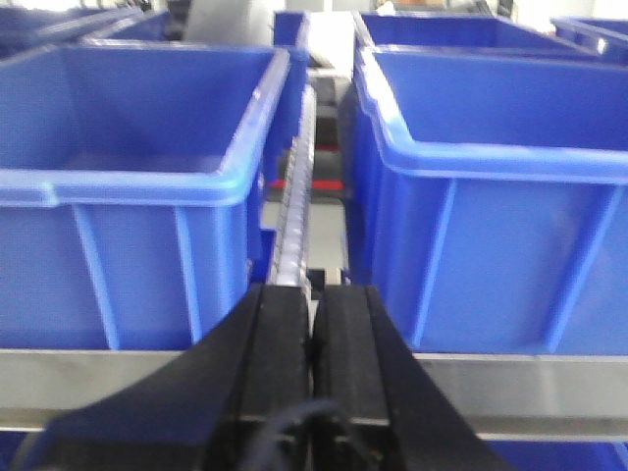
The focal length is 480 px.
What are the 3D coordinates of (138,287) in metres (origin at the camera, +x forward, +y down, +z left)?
(0.343, 0.051, 0.115)

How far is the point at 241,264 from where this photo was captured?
14.88 inches

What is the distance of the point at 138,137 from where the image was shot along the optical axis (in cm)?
73.8

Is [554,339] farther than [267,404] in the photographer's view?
Yes

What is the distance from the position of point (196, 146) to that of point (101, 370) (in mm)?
439

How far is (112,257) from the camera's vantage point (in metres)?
0.328

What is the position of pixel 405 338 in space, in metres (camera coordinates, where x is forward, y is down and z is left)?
(0.375, 0.096, -0.079)

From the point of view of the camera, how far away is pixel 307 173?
681 millimetres

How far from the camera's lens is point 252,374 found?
3.30 inches

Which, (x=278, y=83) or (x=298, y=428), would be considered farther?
(x=278, y=83)

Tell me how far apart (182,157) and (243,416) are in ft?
2.352

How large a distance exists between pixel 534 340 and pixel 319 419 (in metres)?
0.355

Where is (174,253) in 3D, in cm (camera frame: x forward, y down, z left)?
(32.5, 2.7, 8.6)

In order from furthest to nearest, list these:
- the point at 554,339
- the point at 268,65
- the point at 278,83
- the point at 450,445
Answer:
the point at 268,65 → the point at 278,83 → the point at 554,339 → the point at 450,445

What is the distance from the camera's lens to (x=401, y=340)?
0.313ft

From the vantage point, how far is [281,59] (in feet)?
1.985

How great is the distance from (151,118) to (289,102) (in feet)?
0.702

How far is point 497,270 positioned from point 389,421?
0.300m

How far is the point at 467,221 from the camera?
0.321 meters

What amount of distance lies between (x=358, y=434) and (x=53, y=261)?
31.4cm

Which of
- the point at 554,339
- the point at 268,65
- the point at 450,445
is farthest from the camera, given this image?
the point at 268,65

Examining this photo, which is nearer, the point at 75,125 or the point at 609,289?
the point at 609,289

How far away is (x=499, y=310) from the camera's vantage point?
36.3 cm
